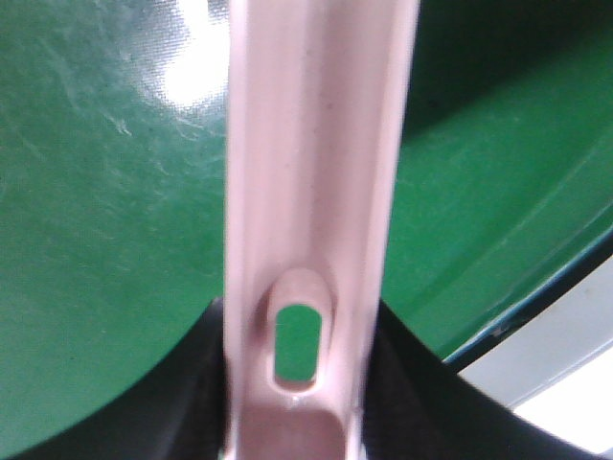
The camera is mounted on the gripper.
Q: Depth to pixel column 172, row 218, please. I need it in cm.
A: approximately 20.1cm
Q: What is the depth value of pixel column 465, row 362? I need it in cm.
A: approximately 23.9cm
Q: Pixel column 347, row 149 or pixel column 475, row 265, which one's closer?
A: pixel column 347, row 149
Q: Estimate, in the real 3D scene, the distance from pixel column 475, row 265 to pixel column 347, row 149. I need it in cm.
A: approximately 12.8cm
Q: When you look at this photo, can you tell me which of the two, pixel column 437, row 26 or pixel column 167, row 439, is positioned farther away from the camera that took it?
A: pixel column 437, row 26
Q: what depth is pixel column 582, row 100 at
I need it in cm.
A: approximately 15.8cm
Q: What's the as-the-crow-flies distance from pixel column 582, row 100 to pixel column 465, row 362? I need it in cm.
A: approximately 13.9cm
